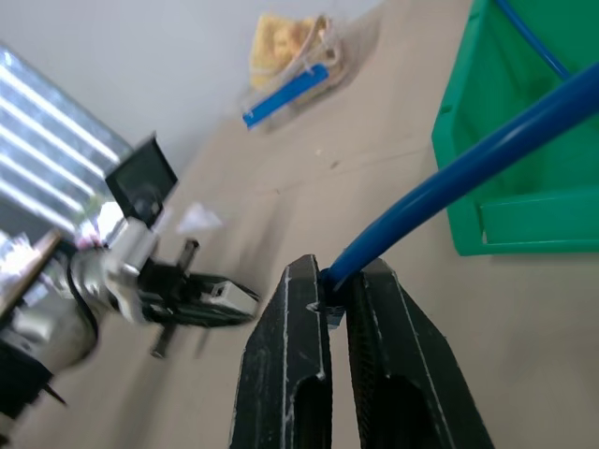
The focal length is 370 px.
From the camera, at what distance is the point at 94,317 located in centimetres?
33.2

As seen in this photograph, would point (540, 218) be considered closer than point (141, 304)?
Yes

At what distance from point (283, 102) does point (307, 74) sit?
0.06m

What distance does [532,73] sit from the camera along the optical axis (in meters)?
0.23

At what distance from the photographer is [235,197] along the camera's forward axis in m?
0.50

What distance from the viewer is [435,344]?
0.06 metres

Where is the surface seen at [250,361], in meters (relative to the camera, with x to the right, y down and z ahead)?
(-0.008, 0.024, 0.064)

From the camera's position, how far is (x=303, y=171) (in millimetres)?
413

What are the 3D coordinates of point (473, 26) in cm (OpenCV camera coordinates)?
(10.0, -11.2, 20.5)

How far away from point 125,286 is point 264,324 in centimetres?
26.3

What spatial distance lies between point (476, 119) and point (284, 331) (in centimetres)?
17.2

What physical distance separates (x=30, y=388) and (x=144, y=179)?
0.82 meters

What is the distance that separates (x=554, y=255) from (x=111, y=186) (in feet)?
3.62

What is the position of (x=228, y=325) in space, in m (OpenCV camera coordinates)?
(-0.059, 0.089, 0.328)

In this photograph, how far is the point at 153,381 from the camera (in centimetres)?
35.8

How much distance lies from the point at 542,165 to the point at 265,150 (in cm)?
38.0

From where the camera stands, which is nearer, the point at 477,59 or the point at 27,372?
the point at 477,59

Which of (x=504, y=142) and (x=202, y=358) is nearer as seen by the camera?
(x=504, y=142)

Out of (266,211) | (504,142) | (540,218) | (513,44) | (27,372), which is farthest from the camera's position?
(266,211)

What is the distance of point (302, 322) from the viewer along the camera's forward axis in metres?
0.07

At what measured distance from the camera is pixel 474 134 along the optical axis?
0.610ft

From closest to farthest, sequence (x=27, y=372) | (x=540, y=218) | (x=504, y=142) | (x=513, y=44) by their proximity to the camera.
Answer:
(x=504, y=142) → (x=540, y=218) → (x=513, y=44) → (x=27, y=372)

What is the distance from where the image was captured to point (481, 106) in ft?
0.63
